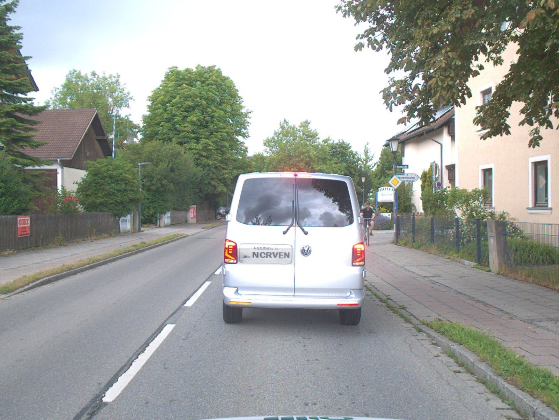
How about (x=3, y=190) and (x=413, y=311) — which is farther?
(x=3, y=190)

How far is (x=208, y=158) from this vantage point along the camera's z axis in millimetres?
52073

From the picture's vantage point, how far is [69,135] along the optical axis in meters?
43.3

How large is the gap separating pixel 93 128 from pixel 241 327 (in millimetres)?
44720

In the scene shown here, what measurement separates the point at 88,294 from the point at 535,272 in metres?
8.52

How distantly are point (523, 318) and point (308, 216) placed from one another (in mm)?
3367

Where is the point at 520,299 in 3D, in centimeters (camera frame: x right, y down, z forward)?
(389, 138, 913)

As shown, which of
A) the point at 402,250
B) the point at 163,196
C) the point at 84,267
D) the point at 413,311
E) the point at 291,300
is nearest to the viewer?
the point at 291,300

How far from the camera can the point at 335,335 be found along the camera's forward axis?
6848mm

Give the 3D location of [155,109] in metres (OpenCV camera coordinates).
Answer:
(-11.67, -9.04, 52.95)

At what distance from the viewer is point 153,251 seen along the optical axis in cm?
1961

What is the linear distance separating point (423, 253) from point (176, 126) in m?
36.8

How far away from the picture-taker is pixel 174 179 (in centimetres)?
3977

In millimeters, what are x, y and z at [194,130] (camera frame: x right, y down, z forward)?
(-7793, -6949, 51881)

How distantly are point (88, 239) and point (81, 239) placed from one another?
1.00 meters

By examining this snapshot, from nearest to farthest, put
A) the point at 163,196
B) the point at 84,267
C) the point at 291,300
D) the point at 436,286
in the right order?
the point at 291,300 → the point at 436,286 → the point at 84,267 → the point at 163,196

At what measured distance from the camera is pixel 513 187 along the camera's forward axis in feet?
62.6

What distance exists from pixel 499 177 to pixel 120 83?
129ft

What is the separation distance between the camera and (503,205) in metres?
19.8

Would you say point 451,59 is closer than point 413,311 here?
Yes

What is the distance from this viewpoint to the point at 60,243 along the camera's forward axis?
20.2 meters

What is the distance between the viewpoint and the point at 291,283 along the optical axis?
6780mm

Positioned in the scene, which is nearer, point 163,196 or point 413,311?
point 413,311
